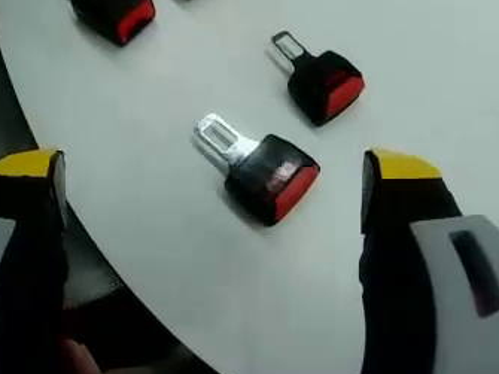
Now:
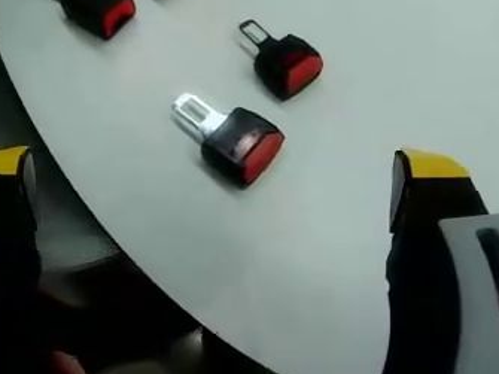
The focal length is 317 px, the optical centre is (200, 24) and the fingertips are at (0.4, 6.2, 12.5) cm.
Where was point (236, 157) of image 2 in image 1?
[266, 194]
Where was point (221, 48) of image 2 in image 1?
[250, 61]
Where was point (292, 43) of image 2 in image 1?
[332, 61]
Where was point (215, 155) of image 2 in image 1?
[241, 191]
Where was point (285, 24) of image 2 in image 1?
[317, 37]
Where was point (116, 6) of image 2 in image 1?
[135, 9]
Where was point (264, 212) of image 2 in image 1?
[292, 249]
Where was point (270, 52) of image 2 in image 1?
[307, 71]
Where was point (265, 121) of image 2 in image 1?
[300, 152]
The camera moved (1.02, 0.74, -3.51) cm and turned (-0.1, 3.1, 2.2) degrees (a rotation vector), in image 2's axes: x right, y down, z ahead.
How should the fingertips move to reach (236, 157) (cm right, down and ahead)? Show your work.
In image 1: (266, 194)
Lens distortion: too large to triangulate
Depth ~ 20.9 cm
Right of the camera ~ 2.5 cm
Down from the camera ~ 9.4 cm
Offset = (right, down, depth) - fingertips = (2.5, 9.4, 20.9) - (0.4, 6.2, 12.5) = (2.1, 3.2, 8.4) cm
Between the fingers? no
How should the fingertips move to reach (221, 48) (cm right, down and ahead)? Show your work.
In image 1: (250, 61)
Lens distortion: too large to triangulate
Depth ~ 31.3 cm
Right of the camera = (x - centre x) * depth / focal length = (221 - 200) * 31.3 / 317 = 2.1 cm
Down from the camera = (y - centre y) * depth / focal length = (48 - 24) * 31.3 / 317 = 2.4 cm
Offset = (right, down, depth) - fingertips = (2.1, 2.4, 31.3) - (0.4, 6.2, 12.5) = (1.7, -3.8, 18.8) cm
Between the fingers? no
